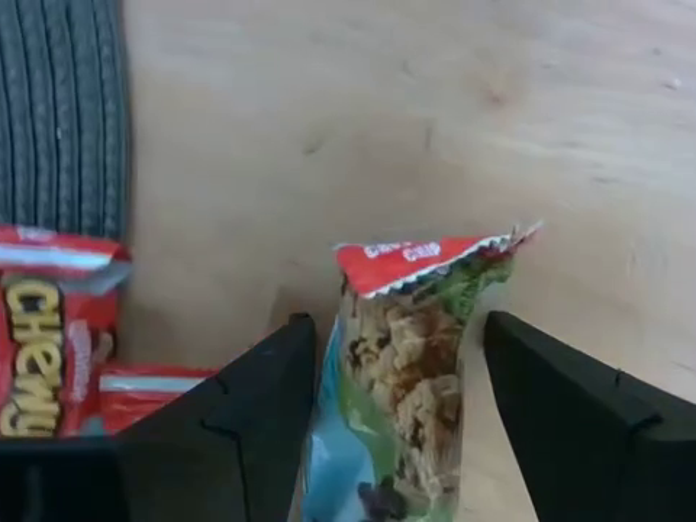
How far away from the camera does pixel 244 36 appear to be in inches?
3.89

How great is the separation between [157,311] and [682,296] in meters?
0.121

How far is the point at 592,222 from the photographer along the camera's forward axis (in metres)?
0.102

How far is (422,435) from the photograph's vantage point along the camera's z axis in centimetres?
9.0

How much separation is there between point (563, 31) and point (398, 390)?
0.263 ft

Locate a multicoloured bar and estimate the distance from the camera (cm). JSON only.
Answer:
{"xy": [405, 361], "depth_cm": 8.6}

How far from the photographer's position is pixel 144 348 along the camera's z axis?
11.4 centimetres

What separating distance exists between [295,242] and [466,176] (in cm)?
4.1

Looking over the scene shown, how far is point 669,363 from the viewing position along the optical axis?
0.108m

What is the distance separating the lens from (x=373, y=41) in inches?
3.84

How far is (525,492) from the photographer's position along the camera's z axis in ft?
0.384

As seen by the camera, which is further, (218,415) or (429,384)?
(429,384)

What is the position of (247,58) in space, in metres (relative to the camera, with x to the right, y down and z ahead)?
(-0.021, -0.043, 0.100)

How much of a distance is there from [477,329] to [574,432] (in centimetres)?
4.1

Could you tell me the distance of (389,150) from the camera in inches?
4.01

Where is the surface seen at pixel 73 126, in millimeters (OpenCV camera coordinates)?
(-59, -29, 102)

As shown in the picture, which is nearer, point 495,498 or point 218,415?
point 218,415
